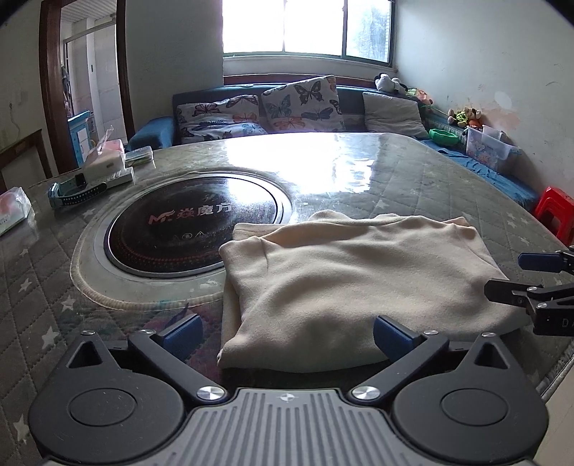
How far off is the round black cooktop near column 193, row 229 from whoever took this picture? Use cm. Use a full sentence. The round black cooktop near column 193, row 229 appears at a camera distance of 30.5 cm.
Farther one, the quilted tabletop near column 412, row 186 or the folded cream garment near column 358, row 283? Use a full sentence. Of the quilted tabletop near column 412, row 186 and the folded cream garment near column 358, row 283, the camera is farther from the quilted tabletop.
How far does the folded cream garment near column 358, row 283 sit from the spot at pixel column 490, row 135? Use cm. Use a full sentence. distance from the spot at pixel column 490, row 135 to the folded cream garment near column 358, row 283 is roughly 218.9 cm
